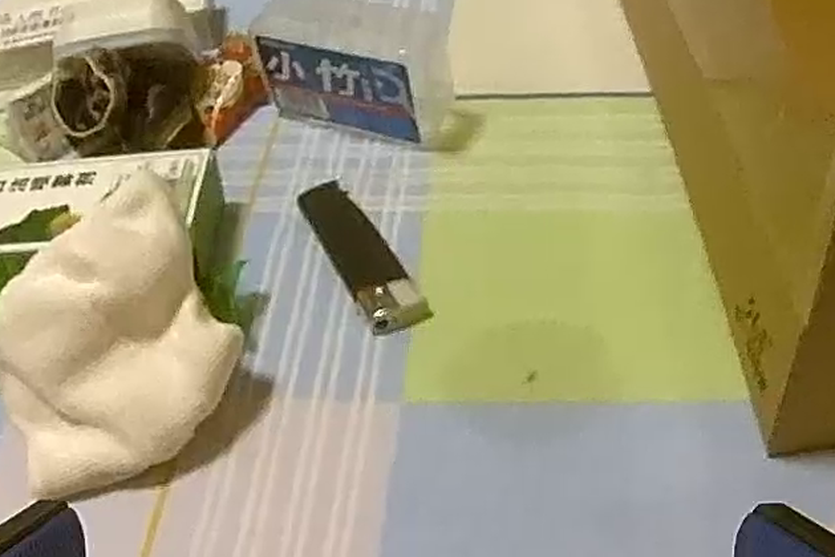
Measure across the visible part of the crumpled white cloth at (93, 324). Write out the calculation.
True size ≈ 8.3 cm
Endpoints: (53, 240), (161, 464)
Size in the image = √((161 − 53)² + (464 − 240)²) = 249 px
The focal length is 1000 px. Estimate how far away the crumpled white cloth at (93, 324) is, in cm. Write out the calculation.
Distance = focal length × true size ÷ size in the image = 1000 × 8.3 ÷ 249 = 33.3 cm
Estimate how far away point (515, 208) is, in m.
0.404
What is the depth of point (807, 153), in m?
0.244
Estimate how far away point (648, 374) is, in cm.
33.9
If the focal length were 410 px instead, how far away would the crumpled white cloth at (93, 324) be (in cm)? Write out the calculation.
Distance = focal length × true size ÷ size in the image = 410 × 8.3 ÷ 249 = 13.7 cm
